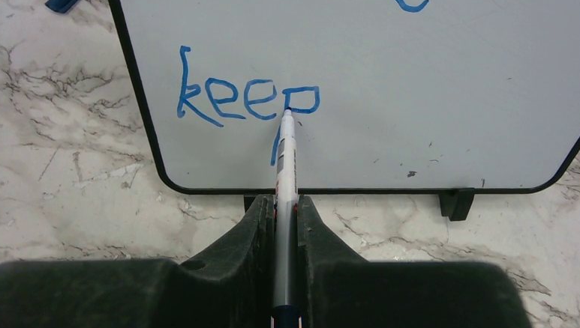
From the viewpoint of this shot, is pixel (9, 70) under 20 inches away? (yes/no)
Yes
Tell me: the white marker seen at (286, 159) or pixel (436, 97), which is nearer the camera?
The white marker seen at (286, 159)
Which lies at the greater depth: pixel (503, 172) or pixel (105, 121)?
Pixel (105, 121)
